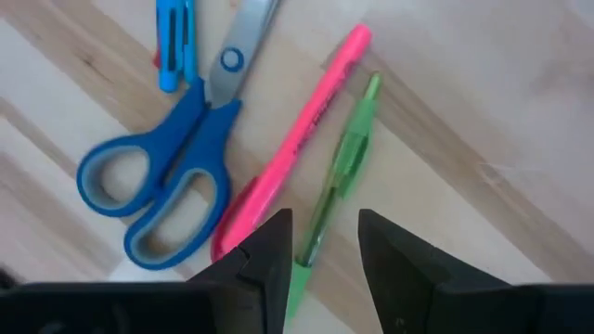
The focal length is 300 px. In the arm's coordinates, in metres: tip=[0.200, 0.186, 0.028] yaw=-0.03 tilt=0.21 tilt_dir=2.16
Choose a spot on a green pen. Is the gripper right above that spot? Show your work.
Green pen: pixel (349, 153)
Going straight down, the gripper lands at: (329, 190)
Gap right in the image ~ 0.009 m
Gap up in the image ~ 0.018 m
Image right, in the arm's axes = (cos(yaw), sin(yaw)) = (cos(-0.03), sin(-0.03)) = (1.000, -0.030)
Image up, in the arm's axes = (-sin(yaw), cos(yaw)) = (0.030, 1.000)
Move = gap right * image right + gap up * image up = 0.009 * (1.000, -0.030) + 0.018 * (0.030, 1.000) = (0.010, 0.018) m
Target = tip + move = (0.200, 0.186) + (0.010, 0.018) = (0.210, 0.204) m
Length of the move = sqrt(0.010**2 + 0.018**2) = 0.021 m
Lined up (within 0.02 m)? 0.021 >= 0.02, so no
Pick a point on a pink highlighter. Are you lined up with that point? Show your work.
Pink highlighter: pixel (246, 211)
Going straight down, the gripper lands at: (329, 190)
Gap right in the image ~ -0.041 m
Gap up in the image ~ -0.011 m
Image right, in the arm's axes = (cos(yaw), sin(yaw)) = (cos(-0.03), sin(-0.03)) = (1.000, -0.030)
Image up, in the arm's axes = (-sin(yaw), cos(yaw)) = (0.030, 1.000)
Move = gap right * image right + gap up * image up = -0.041 * (1.000, -0.030) + (-0.011) * (0.030, 1.000) = (-0.041, -0.010) m
Target = tip + move = (0.200, 0.186) + (-0.041, -0.010) = (0.159, 0.176) m
Length of the move = sqrt((-0.041)**2 + (-0.010)**2) = 0.042 m
Lined up (within 0.02 m)? 0.042 >= 0.02, so no
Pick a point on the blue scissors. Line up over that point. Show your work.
Blue scissors: pixel (195, 129)
Going straight down, the gripper lands at: (329, 190)
Gap right in the image ~ -0.067 m
Gap up in the image ~ 0.029 m
Image right, in the arm's axes = (cos(yaw), sin(yaw)) = (cos(-0.03), sin(-0.03)) = (1.000, -0.030)
Image up, in the arm's axes = (-sin(yaw), cos(yaw)) = (0.030, 1.000)
Move = gap right * image right + gap up * image up = -0.067 * (1.000, -0.030) + 0.029 * (0.030, 1.000) = (-0.066, 0.031) m
Target = tip + move = (0.200, 0.186) + (-0.066, 0.031) = (0.134, 0.217) m
Length of the move = sqrt((-0.066)**2 + 0.031**2) = 0.073 m
Lined up before the move (within 0.02 m)? 0.073 >= 0.02, so no
